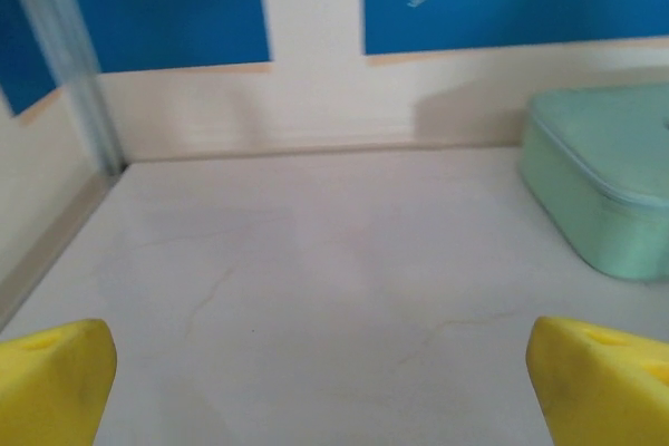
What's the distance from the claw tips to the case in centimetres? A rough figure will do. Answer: 38
